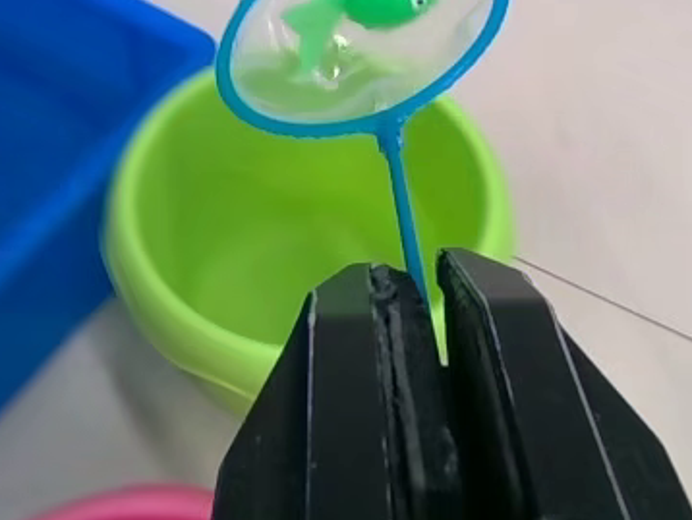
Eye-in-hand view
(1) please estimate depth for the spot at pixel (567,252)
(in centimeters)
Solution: about 32.7 centimeters
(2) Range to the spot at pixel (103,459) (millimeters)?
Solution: about 263 millimeters
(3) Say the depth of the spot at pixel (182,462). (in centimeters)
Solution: about 26.2 centimeters
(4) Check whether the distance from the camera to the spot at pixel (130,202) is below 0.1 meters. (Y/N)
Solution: N
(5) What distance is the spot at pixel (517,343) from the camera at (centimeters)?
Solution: about 6.8 centimeters
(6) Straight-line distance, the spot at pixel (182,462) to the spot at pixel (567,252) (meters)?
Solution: about 0.180 meters
